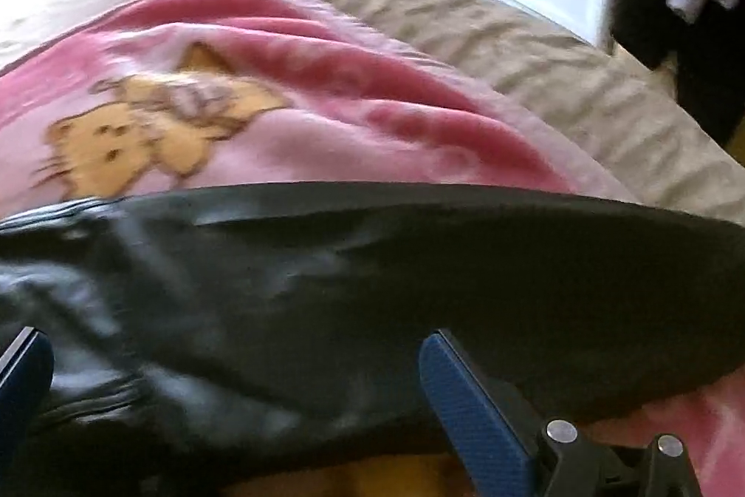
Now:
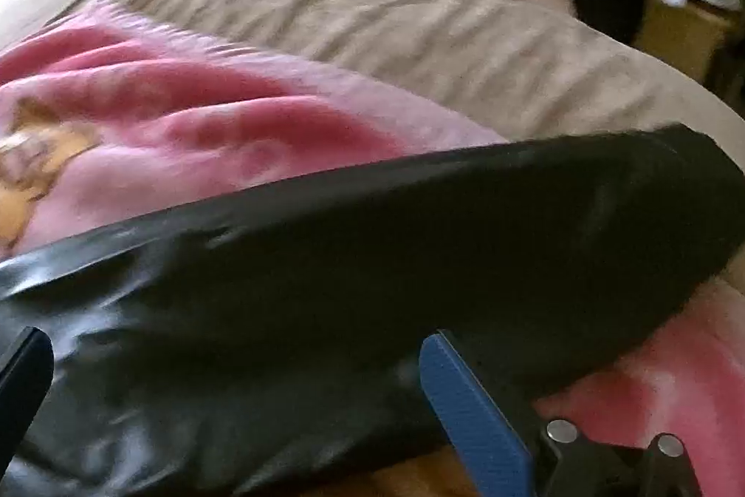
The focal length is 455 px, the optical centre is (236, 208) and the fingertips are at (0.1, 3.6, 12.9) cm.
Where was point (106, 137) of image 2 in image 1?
[297, 102]
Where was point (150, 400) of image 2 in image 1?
[376, 346]
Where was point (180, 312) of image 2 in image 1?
[401, 273]
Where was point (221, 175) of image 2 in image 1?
[421, 166]
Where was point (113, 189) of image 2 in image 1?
[313, 151]
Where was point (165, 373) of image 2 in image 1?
[389, 324]
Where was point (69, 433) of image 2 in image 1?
[288, 367]
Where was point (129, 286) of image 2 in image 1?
[351, 242]
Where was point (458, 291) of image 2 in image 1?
[616, 304]
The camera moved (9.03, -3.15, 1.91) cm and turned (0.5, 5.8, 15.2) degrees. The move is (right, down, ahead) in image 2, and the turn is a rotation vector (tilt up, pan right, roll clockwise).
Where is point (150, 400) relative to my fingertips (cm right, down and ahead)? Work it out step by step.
Same point in image 1: (376, 346)
Lens distortion: too large to triangulate
Estimated depth ≈ 16.6 cm
Right of the camera ≈ -3.4 cm
Down from the camera ≈ 7.6 cm
From the fingertips = (right, down, depth) - fingertips = (-3.4, 7.6, 16.6) - (0.1, 3.6, 12.9) = (-3.5, 4.0, 3.7) cm
If I closed now, would that point be between the fingertips? no
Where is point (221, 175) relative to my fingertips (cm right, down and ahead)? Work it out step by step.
Same point in image 1: (421, 166)
Lens distortion: too large to triangulate
Estimated depth ≈ 27.2 cm
Right of the camera = (x - centre x) * depth / focal length = (221 - 236) * 27.2 / 455 = -0.9 cm
Down from the camera = (y - centre y) * depth / focal length = (175 - 208) * 27.2 / 455 = -2.0 cm
From the fingertips = (right, down, depth) - fingertips = (-0.9, -2.0, 27.2) - (0.1, 3.6, 12.9) = (-1.0, -5.6, 14.3) cm
If I closed now, would that point be between the fingertips? no
